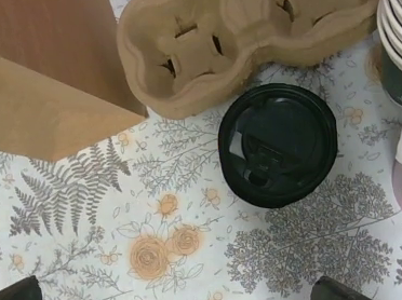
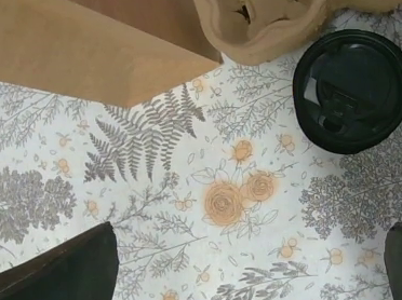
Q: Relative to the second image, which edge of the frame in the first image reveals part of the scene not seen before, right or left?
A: right
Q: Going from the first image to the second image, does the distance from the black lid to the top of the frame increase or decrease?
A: decrease
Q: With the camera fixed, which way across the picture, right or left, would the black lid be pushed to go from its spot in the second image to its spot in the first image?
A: left
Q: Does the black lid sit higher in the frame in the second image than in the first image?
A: yes
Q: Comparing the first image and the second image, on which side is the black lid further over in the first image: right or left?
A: left
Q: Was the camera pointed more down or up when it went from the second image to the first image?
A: up
